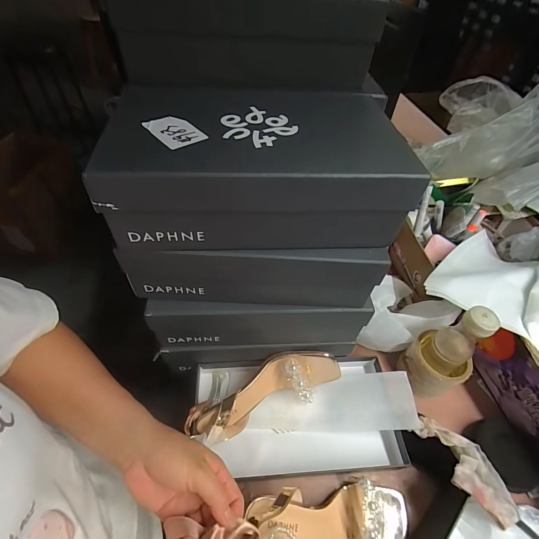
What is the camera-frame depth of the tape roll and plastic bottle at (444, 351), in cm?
46.9
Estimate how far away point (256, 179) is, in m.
0.315
